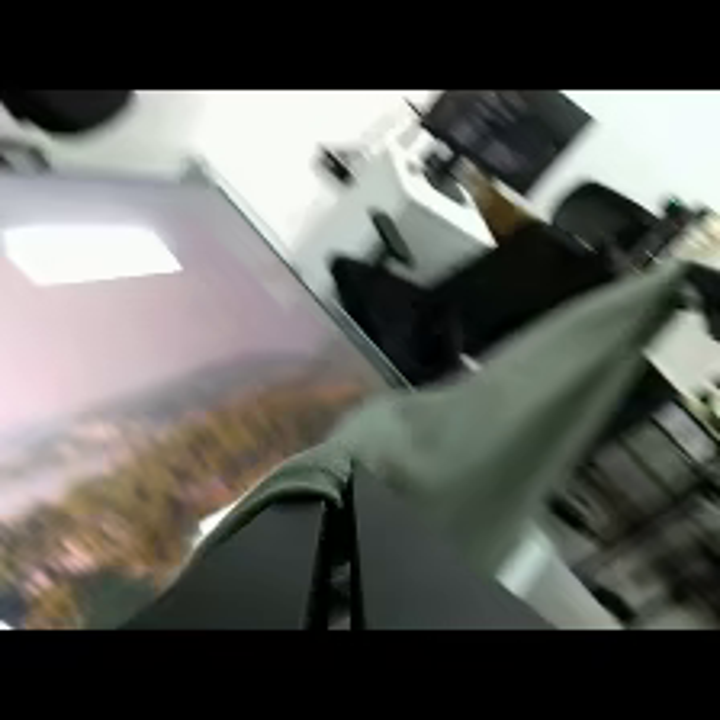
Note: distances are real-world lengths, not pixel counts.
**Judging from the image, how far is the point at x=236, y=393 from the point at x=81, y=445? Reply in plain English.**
0.267 m

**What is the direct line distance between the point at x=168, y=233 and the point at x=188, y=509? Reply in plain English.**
It comes to 0.538 m.

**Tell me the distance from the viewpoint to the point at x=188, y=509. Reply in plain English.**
The depth is 0.844 m.

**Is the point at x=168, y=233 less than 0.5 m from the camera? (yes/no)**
No

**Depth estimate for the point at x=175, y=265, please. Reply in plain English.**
Depth: 1.164 m.

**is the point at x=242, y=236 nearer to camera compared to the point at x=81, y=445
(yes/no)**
No

